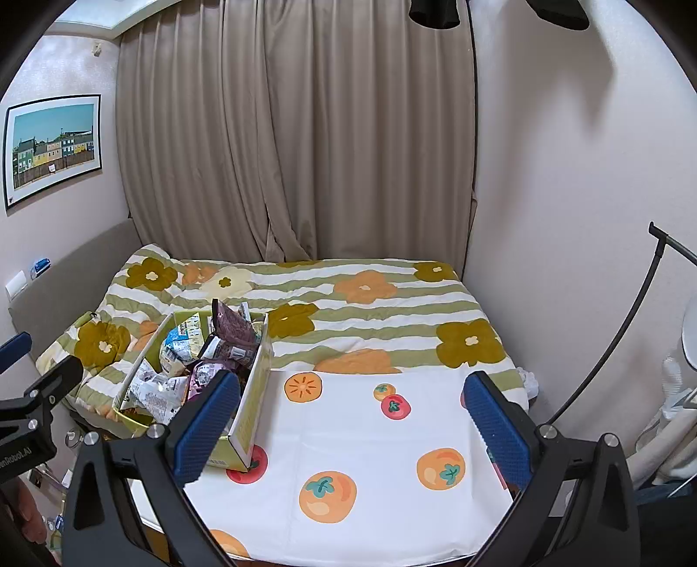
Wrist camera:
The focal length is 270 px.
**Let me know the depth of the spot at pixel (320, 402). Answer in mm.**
499

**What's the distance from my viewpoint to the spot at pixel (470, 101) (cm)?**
103.4

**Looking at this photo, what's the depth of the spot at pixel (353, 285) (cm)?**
123.3

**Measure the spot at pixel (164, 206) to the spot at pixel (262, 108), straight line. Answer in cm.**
83.9

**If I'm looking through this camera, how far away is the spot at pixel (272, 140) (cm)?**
116.4

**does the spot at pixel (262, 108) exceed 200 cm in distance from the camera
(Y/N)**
N.

